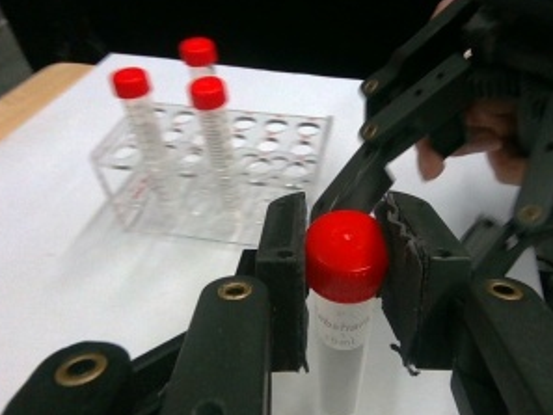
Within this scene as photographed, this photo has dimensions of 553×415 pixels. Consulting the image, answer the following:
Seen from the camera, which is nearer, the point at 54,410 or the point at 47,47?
the point at 54,410

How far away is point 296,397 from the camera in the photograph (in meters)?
0.23

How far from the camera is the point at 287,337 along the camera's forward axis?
0.08 metres

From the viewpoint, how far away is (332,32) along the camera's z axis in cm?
90.2

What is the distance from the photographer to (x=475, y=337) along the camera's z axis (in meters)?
0.06

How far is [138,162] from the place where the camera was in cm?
27.9

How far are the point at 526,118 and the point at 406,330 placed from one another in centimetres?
10.0

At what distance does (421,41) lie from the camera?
0.17 metres

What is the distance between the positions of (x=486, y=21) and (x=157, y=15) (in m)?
1.20

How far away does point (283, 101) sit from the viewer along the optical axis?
45.5cm

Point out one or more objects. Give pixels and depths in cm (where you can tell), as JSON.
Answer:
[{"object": "white tabletop", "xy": [34, 270], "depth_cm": 30.6}, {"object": "clear tube", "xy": [341, 298]}, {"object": "clear plastic rack", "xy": [254, 166]}]

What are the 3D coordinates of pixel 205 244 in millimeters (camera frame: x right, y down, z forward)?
(-53, 29, 315)

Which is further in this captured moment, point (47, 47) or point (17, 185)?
point (47, 47)

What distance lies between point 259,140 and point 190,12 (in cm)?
94.8

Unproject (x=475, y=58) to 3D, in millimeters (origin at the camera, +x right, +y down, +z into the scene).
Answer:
(76, -57, 149)

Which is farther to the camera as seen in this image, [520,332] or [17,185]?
[17,185]

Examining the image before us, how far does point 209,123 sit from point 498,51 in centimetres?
15.6

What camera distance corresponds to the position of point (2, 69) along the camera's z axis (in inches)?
74.31
